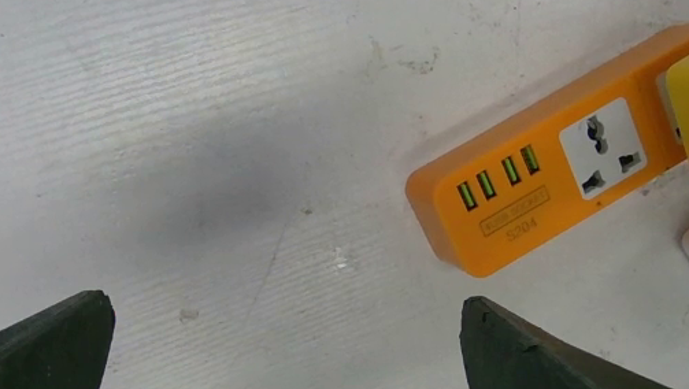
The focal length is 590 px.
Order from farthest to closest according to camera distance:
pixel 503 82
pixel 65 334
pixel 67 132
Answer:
1. pixel 503 82
2. pixel 67 132
3. pixel 65 334

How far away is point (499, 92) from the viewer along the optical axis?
282 millimetres

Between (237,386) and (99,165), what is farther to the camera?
(237,386)

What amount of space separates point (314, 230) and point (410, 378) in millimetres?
90

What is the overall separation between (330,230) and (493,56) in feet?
0.36

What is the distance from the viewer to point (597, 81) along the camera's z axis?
0.27m

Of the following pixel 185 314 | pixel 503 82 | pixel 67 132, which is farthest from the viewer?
pixel 503 82

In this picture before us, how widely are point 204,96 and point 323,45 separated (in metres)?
0.06

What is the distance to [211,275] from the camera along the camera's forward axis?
0.26 metres

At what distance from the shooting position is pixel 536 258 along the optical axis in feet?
0.98

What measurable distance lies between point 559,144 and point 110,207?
193 mm

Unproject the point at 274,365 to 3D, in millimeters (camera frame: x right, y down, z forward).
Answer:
(-33, 81, 273)

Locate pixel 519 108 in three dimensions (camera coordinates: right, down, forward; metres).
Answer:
(0.081, -0.039, 0.286)

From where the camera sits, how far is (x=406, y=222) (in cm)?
28.0

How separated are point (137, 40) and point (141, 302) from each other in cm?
11.2

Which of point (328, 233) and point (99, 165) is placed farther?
point (328, 233)

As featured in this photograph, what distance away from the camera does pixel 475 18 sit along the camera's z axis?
0.28 m

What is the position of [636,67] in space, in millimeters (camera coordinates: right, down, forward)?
(123, -53, 263)

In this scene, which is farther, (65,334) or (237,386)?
(237,386)

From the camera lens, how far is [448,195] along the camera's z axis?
250mm

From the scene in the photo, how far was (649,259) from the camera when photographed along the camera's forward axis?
31.2 cm

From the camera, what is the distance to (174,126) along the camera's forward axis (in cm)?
25.1

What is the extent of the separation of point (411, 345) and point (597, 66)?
160 mm
